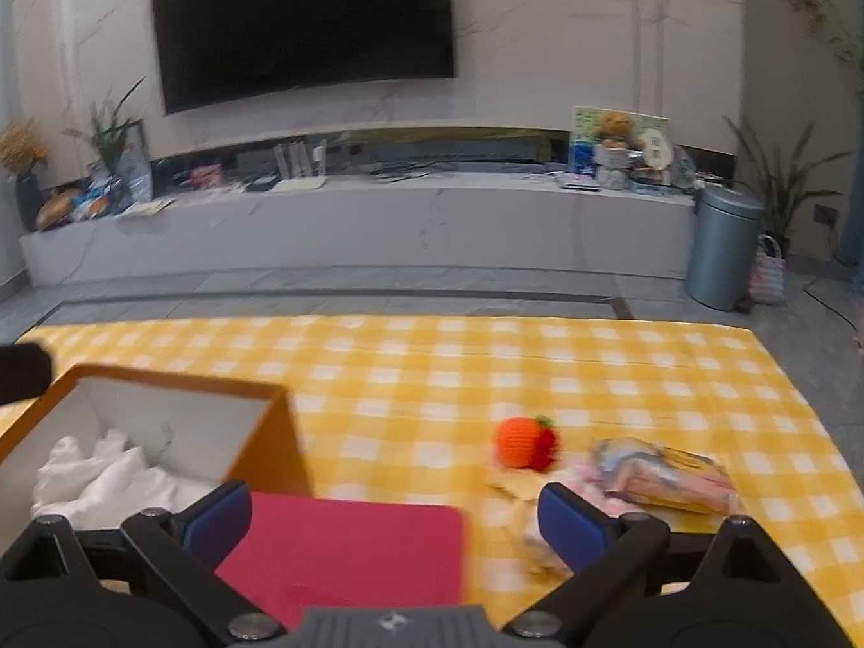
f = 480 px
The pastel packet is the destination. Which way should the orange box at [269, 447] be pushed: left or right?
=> right
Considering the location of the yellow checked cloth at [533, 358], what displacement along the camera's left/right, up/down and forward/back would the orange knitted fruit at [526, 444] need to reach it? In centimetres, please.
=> right by 4.5 centimeters, up by 6.9 centimeters and forward by 14.0 centimeters
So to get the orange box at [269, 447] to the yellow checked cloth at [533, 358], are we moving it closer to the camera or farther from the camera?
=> farther
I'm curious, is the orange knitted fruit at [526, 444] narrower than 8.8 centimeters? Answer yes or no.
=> yes
